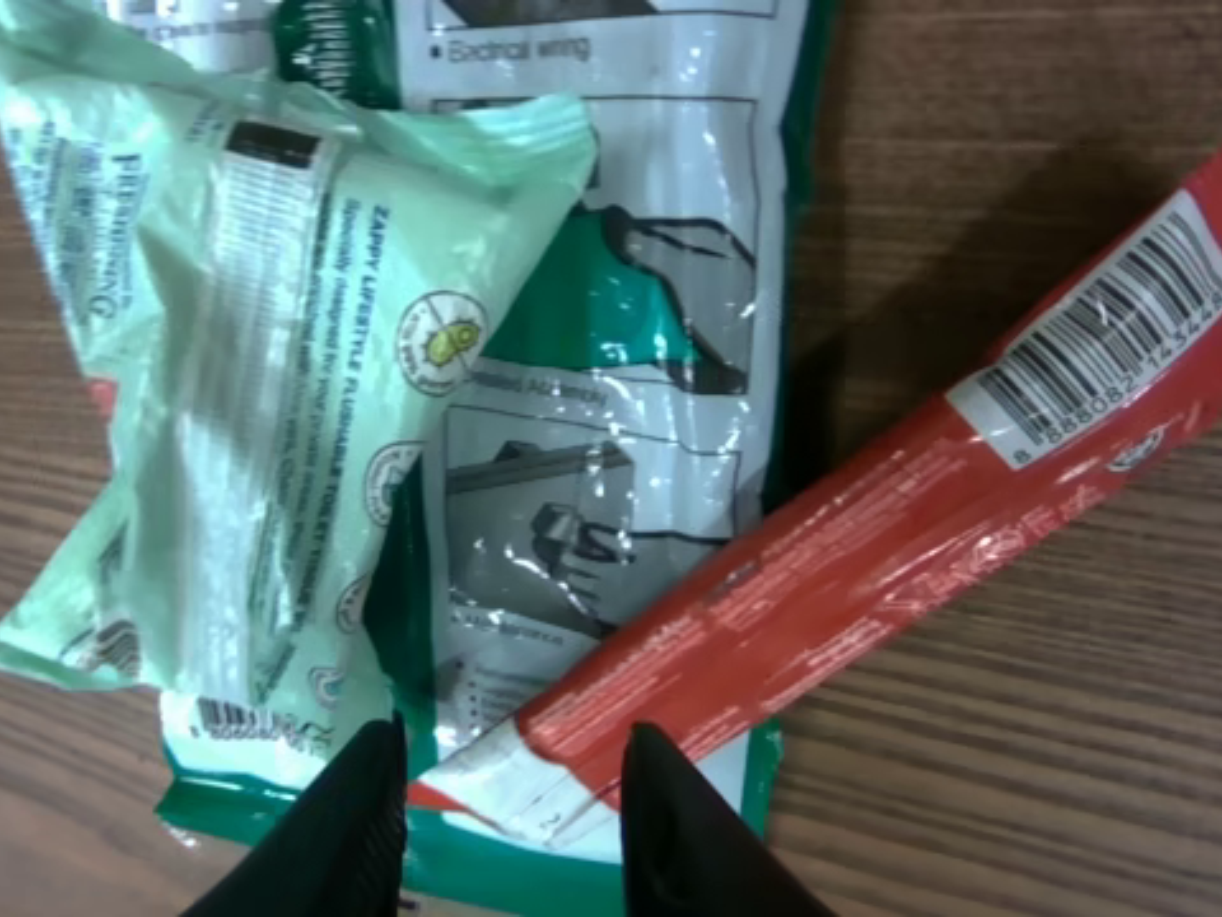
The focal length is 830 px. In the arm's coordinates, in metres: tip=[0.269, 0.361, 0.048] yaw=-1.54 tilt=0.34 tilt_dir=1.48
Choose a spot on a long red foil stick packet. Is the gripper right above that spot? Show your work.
Long red foil stick packet: pixel (1195, 306)
Where the gripper would land: (608, 567)
Offset right in the picture ≈ 0.068 m
Offset up in the picture ≈ 0.049 m
Picture right, in the arm's axes = (cos(yaw), sin(yaw)) = (cos(-1.54), sin(-1.54)) = (0.031, -1.000)
Picture up, in the arm's axes = (-sin(yaw), cos(yaw)) = (1.000, 0.031)
Move = offset right × picture right + offset up × picture up = 0.068 × (0.031, -1.000) + 0.049 × (1.000, 0.031) = (0.051, -0.066) m
New position = tip + move = (0.269, 0.361) + (0.051, -0.066) = (0.320, 0.295) m
Length of the move = √(0.051² + (-0.066)²) = 0.083 m
Lined up (within 0.02 m)? 0.083 ≥ 0.02, so no
